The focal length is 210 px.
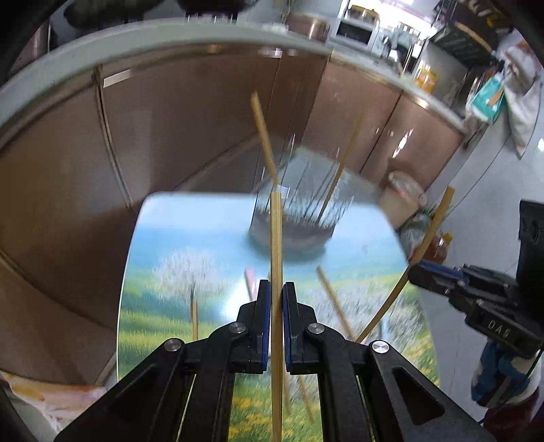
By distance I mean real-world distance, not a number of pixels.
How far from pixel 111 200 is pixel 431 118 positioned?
135.7 cm

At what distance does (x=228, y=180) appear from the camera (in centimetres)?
69.2

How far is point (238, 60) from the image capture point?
1.217 feet

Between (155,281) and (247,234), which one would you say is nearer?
(155,281)

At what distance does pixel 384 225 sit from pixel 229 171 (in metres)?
0.500

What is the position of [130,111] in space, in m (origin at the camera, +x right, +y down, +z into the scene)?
(-0.234, -0.194, 0.236)

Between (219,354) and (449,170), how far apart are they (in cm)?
132.6

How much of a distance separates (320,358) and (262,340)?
23mm

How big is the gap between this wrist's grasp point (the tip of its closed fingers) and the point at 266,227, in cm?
20.5

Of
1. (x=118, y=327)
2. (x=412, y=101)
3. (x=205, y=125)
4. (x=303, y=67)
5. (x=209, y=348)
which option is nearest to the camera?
(x=209, y=348)

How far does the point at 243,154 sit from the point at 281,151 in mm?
425

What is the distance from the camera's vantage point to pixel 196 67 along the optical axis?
0.956 ft

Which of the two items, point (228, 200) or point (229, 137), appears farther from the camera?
point (229, 137)

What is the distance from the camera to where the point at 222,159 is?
591 mm

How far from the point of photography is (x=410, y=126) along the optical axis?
88.4 cm

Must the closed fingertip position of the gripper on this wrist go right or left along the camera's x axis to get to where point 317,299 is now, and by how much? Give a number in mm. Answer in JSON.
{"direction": "right", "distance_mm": 70}

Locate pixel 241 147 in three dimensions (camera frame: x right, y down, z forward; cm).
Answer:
(-11.3, -28.4, 65.6)

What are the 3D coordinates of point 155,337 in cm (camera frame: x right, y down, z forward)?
(-17.5, 15.3, 24.2)

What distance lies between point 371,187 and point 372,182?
0.045 m

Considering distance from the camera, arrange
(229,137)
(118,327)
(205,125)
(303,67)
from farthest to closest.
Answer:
(303,67)
(229,137)
(205,125)
(118,327)

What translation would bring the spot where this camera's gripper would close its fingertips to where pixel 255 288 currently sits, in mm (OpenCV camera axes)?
(-33, 55, 197)

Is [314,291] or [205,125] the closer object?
[314,291]

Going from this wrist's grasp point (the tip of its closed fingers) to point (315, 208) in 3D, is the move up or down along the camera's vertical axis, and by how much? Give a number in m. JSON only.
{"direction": "up", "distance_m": 0.072}

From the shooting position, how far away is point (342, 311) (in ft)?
1.081

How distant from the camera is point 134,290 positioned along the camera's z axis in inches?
10.69

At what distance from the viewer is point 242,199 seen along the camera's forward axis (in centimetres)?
43.3

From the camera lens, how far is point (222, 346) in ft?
0.217
